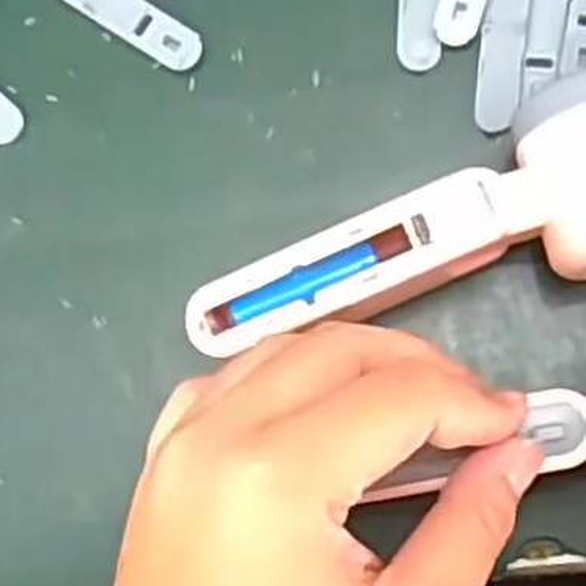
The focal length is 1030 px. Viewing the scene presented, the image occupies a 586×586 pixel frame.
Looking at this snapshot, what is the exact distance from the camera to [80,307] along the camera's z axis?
36.1cm

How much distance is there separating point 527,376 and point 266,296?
90 mm

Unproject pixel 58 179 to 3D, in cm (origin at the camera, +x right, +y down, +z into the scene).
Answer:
(-8.2, -3.9, 37.0)

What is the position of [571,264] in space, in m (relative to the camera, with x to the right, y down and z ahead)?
(0.083, -0.008, 0.309)

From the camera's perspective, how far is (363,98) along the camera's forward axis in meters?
0.36

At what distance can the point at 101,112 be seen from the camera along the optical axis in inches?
14.66

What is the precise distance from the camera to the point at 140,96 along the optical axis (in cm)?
37.1

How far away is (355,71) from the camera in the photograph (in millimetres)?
361

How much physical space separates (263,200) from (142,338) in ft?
0.21

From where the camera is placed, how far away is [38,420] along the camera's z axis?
358 millimetres

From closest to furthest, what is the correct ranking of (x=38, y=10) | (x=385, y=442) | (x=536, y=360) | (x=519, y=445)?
(x=385, y=442) → (x=519, y=445) → (x=536, y=360) → (x=38, y=10)

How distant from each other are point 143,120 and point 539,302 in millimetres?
150

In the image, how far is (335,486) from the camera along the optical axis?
0.783 feet

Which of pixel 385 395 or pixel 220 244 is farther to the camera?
pixel 220 244

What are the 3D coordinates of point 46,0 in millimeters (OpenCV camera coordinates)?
(-87, -103, 382)

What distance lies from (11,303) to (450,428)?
177 millimetres

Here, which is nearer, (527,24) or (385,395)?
(385,395)

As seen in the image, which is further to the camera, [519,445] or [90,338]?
[90,338]

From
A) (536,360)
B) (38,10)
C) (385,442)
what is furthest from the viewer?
(38,10)

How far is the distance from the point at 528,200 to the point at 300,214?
0.280ft

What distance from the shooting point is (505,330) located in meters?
0.34

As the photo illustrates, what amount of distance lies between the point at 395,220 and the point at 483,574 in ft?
0.35

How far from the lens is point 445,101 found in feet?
1.17
